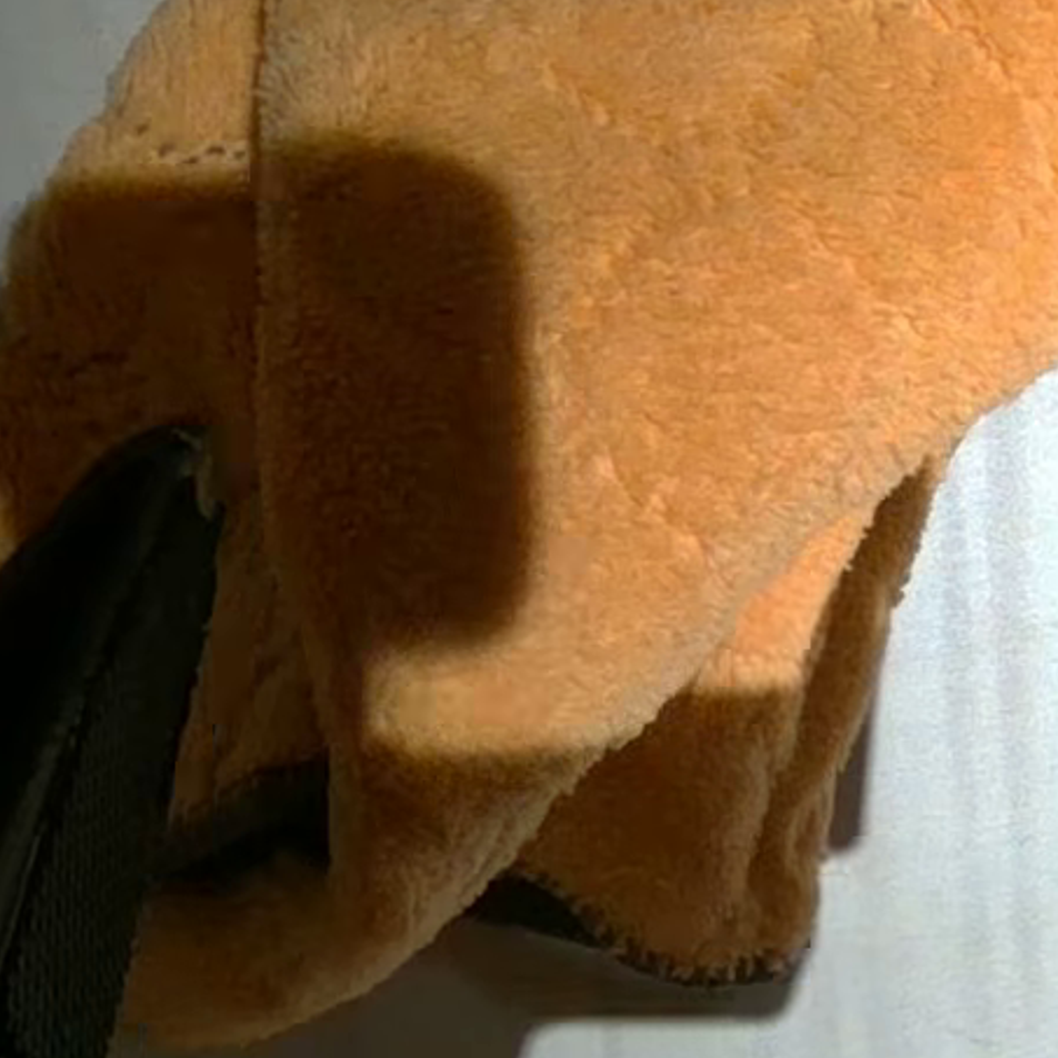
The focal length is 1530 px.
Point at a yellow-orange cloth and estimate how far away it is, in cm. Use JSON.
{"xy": [701, 283], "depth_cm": 14.1}
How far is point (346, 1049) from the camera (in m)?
0.23
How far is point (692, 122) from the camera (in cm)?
14.7
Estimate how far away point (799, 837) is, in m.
0.20
